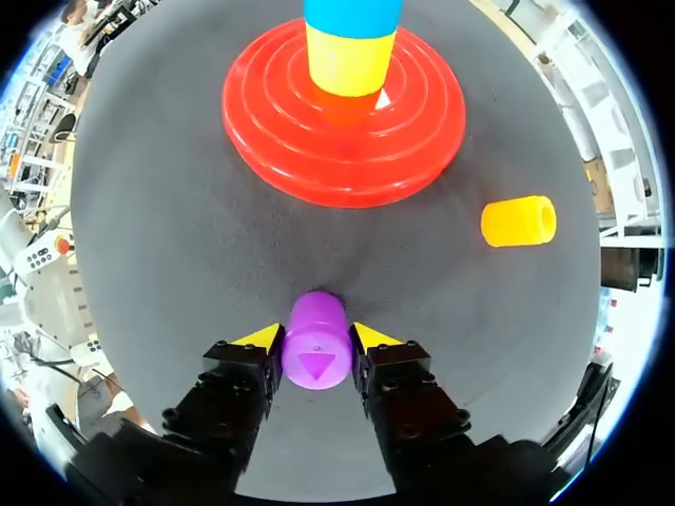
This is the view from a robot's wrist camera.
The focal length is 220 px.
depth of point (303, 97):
10.9 cm
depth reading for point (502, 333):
13.0 cm
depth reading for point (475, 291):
13.1 cm
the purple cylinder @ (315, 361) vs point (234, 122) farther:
point (234, 122)
